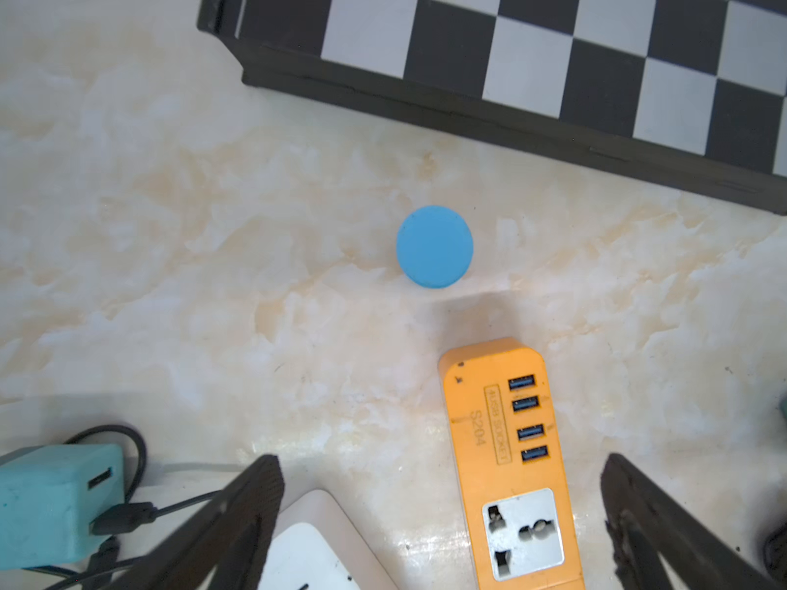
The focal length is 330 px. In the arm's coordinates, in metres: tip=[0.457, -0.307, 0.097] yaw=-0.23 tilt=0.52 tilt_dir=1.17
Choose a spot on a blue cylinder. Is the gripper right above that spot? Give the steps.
Blue cylinder: pixel (434, 247)
Where the gripper would land: (428, 394)
Offset right in the image: about 0.000 m
Offset up in the image: about 0.067 m
Image right, in the arm's axes = (cos(yaw), sin(yaw)) = (cos(-0.23), sin(-0.23)) = (0.974, -0.228)
Image up, in the arm's axes = (-sin(yaw), cos(yaw)) = (0.228, 0.974)
Move = offset right * image right + offset up * image up = 0.000 * (0.974, -0.228) + 0.067 * (0.228, 0.974) = (0.015, 0.065) m
Target = tip + move = (0.457, -0.307) + (0.015, 0.065) = (0.472, -0.242) m
Length of the move = sqrt(0.015^2 + 0.065^2) = 0.067 m
Lined up (within 0.02 m)? 0.067 >= 0.02, so no
